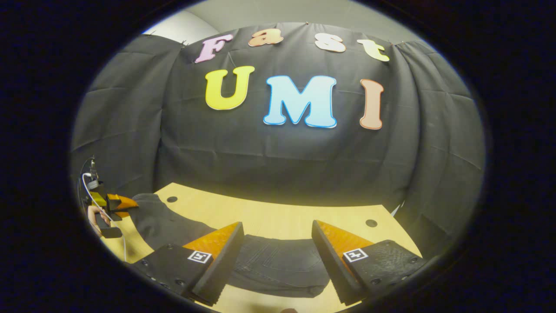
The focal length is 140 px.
1. how far away is the table at pixel x=278, y=213 from pixel x=274, y=147
(in cm) Round it. Tell me briefly.
Around 37 centimeters.
2. Identify whichever of the table at pixel x=278, y=213 and the jeans at pixel x=278, y=265 lies farther from the camera. Tell me briefly.
I'd go with the table.
3. distance camera pixel x=286, y=87
(in cm) Round it. Tell me briefly.
Roughly 63 centimeters from the viewpoint.
4. So is pixel x=266, y=200 further from the camera than 40 centimeters, would you say? Yes or no?
Yes
5. distance from camera to pixel x=369, y=187, in cm? Round it. Tell me briefly.
About 67 centimeters from the camera.
6. How much extra distance from the camera does pixel x=274, y=147 have compared with pixel x=265, y=228, in cm? Round it. Tell me briefly.
Estimated 29 centimeters.
